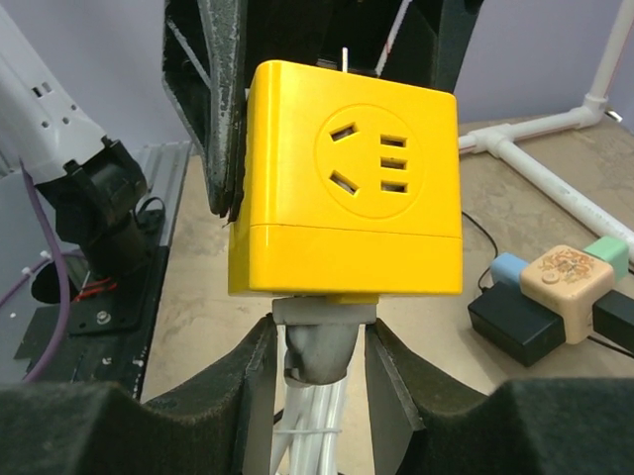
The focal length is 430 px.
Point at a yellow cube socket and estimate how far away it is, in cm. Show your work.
Pixel: (345, 228)
Edges: (344, 293), (347, 73)
Size in pixels = √((347 − 344)² + (293 − 73)²) = 220 px
Physical size ≈ 5.7 cm
Distance = focal length × physical size / size in pixels = 430 × 5.7 / 220 = 11.1 cm
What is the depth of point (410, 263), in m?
0.110
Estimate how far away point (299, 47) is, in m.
0.173
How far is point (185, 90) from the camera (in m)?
0.161
